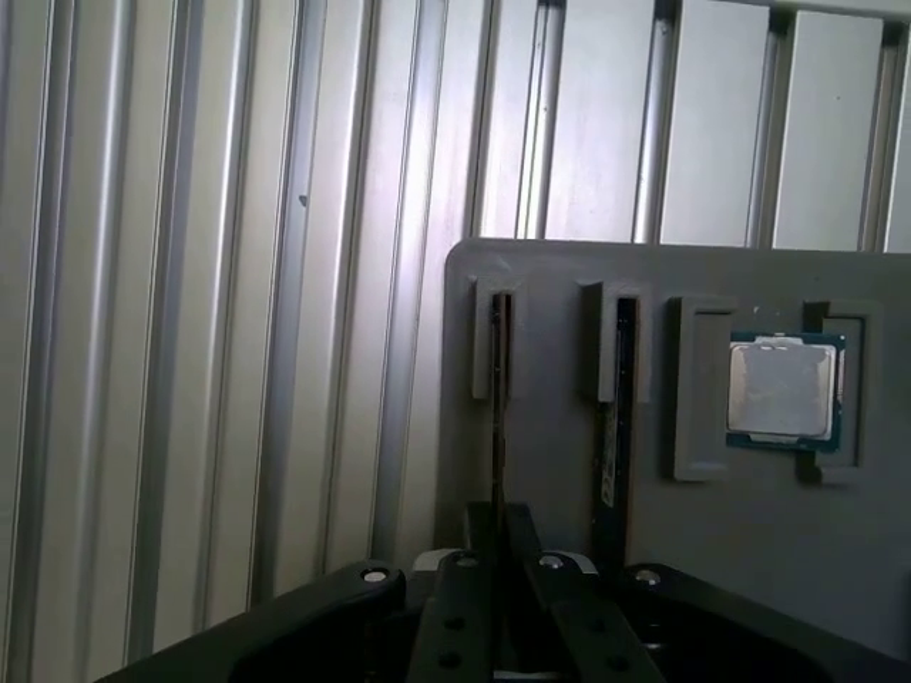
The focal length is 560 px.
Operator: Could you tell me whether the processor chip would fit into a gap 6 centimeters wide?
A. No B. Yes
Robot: B.
